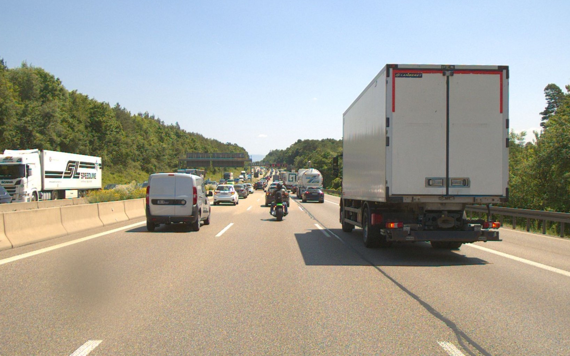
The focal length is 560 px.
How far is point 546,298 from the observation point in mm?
7790

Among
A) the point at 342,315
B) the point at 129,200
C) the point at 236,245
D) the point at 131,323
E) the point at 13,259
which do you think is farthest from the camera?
the point at 129,200

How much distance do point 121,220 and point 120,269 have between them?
1264 centimetres

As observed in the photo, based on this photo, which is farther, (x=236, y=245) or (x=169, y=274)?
(x=236, y=245)

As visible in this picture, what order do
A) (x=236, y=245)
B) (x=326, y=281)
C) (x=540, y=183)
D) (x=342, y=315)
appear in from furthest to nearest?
(x=540, y=183) → (x=236, y=245) → (x=326, y=281) → (x=342, y=315)

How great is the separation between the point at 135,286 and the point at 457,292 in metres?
4.81

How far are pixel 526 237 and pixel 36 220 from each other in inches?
568

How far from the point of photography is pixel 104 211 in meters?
20.8

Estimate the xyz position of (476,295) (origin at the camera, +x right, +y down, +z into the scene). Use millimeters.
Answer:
(2726, 1604, 7965)

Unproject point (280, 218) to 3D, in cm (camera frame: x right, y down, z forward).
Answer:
(-18, 169, 2443)

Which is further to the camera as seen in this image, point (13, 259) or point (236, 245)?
point (236, 245)

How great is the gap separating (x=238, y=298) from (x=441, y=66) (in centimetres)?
648

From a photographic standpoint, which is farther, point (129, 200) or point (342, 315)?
point (129, 200)

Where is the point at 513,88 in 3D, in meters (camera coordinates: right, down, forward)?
(4.62, -1.73, 11.34)

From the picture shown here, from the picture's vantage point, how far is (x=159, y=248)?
13722mm

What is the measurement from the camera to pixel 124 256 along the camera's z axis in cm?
1204

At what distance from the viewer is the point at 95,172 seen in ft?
178

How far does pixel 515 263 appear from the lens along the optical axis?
11.4 m

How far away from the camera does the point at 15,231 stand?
1372 cm

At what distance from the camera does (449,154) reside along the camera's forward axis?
11289 millimetres

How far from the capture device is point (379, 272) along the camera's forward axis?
10.2 meters

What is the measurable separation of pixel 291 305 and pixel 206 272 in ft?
10.1

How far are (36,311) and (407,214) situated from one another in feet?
24.3
